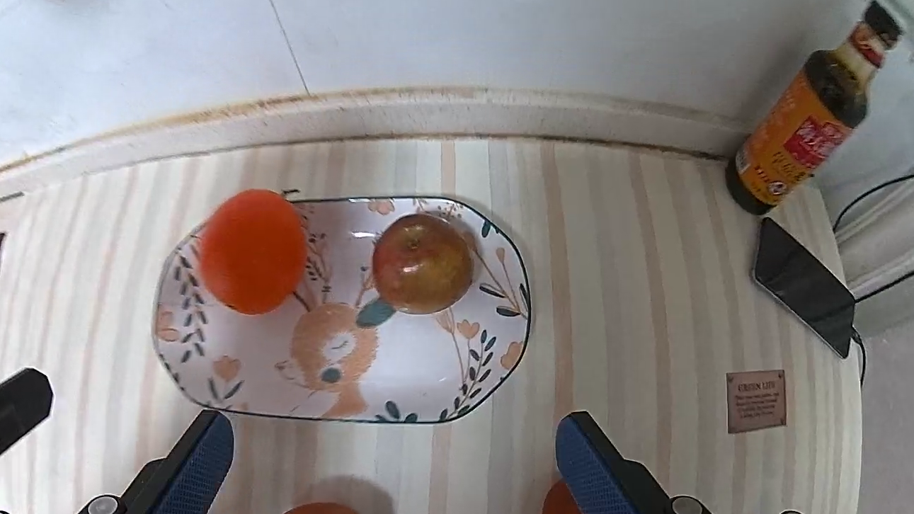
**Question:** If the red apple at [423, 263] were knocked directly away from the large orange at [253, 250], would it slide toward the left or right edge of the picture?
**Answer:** right

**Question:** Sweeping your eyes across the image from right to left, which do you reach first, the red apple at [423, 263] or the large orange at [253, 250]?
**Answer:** the red apple

